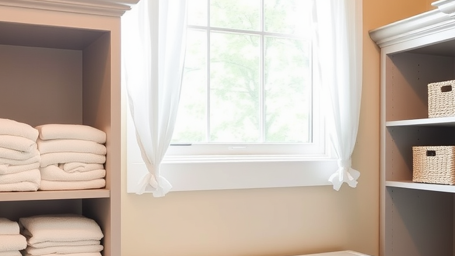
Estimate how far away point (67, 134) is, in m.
1.83
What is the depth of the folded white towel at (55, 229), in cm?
183.8
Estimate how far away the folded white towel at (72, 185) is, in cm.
182.3
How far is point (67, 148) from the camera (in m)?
1.81
